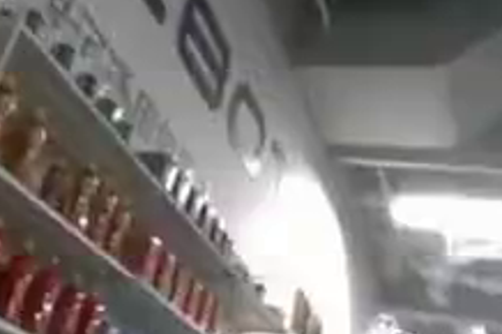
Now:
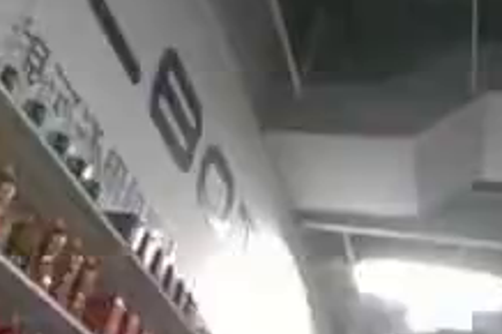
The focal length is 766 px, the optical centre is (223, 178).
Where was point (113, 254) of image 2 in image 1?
[148, 195]
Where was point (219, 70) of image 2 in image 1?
[246, 6]
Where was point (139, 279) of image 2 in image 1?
[174, 219]
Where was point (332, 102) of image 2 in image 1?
[363, 34]
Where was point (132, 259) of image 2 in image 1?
[166, 199]
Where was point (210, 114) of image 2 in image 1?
[238, 50]
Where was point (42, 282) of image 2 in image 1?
[78, 223]
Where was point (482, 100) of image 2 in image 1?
out of view
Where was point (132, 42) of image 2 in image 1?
out of view
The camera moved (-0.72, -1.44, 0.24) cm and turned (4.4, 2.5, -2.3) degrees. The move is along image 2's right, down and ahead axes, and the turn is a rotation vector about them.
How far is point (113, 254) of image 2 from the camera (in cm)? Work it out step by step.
Match in image 1: (148, 195)
Lens distortion: small
Corrected for the turn = (148, 195) rotated by (-4.4, -2.5, 2.3) degrees = (112, 251)
Parallax in y = 251 − 254 = -3 px, too small to triangulate
Depth by eye ≈ 263.9 cm
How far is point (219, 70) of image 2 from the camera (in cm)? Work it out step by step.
Match in image 1: (246, 6)
Lens distortion: small
Corrected for the turn = (246, 6) rotated by (-4.4, -2.5, 2.3) degrees = (218, 67)
Parallax in y = 67 − 70 = -3 px, too small to triangulate
Depth by eye ≈ 447.5 cm
